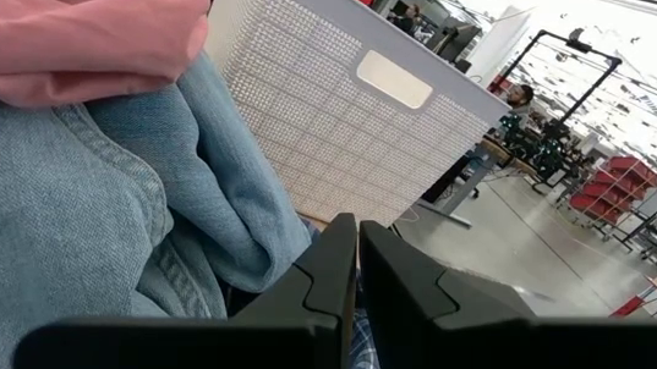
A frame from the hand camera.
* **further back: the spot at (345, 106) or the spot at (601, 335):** spot at (345, 106)
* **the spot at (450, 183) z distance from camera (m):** 3.702
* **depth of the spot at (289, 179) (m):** 0.374
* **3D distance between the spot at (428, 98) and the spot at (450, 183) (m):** 3.517
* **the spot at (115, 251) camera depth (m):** 0.125
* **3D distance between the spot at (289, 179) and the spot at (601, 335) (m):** 0.345
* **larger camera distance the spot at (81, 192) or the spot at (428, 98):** spot at (428, 98)
